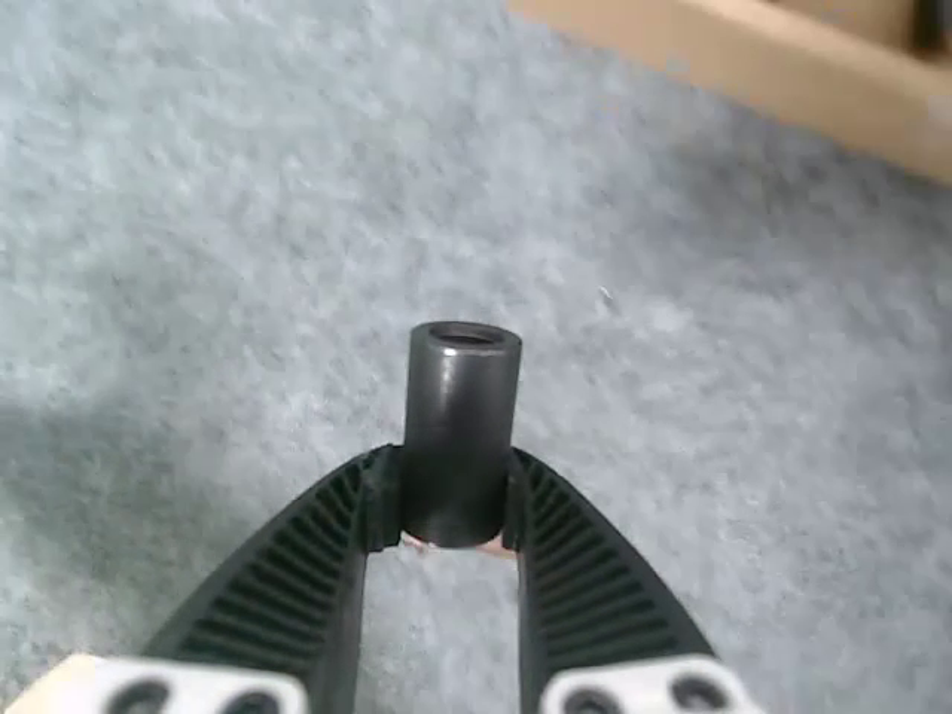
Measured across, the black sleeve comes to 2 centimetres.
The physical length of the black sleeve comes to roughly 4 centimetres.
